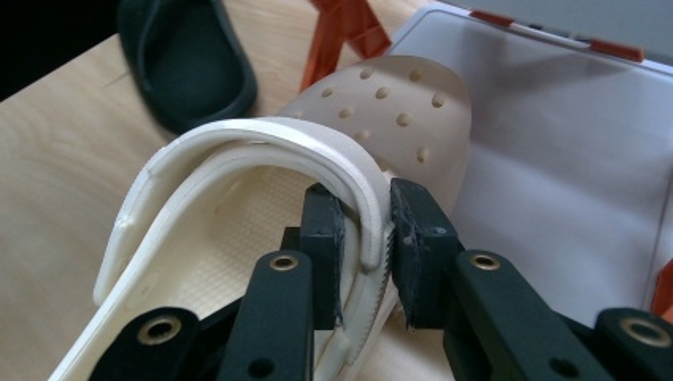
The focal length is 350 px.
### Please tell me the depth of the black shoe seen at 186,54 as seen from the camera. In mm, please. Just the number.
302

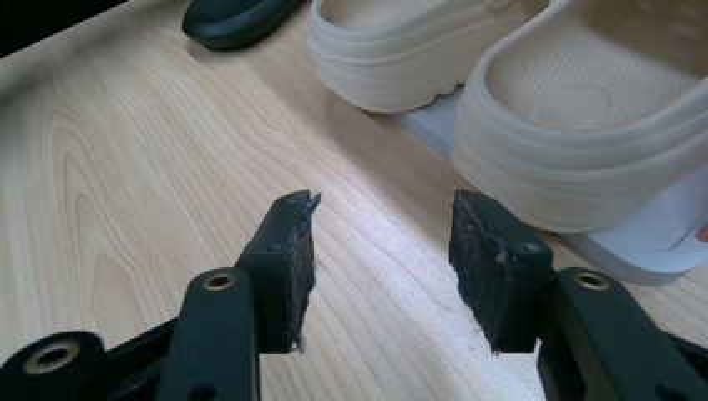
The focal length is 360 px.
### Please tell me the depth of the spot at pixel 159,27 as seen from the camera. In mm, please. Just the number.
353

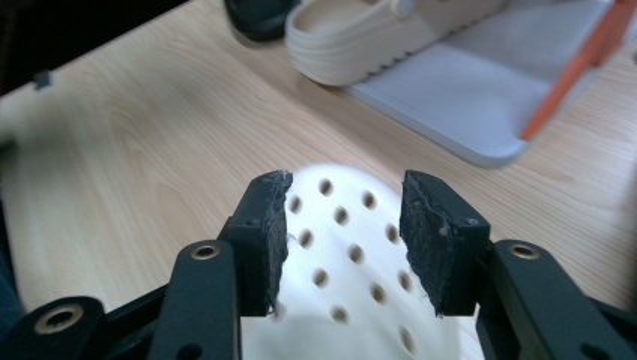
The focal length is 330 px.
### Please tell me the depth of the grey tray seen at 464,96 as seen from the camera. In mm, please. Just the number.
273

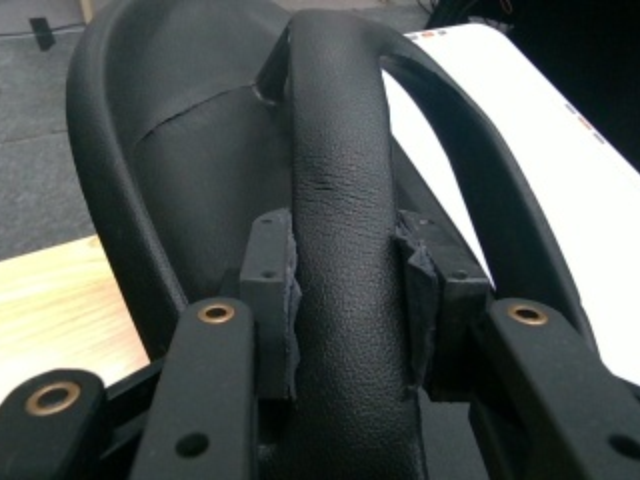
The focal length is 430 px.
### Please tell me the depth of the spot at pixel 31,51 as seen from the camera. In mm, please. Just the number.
1195

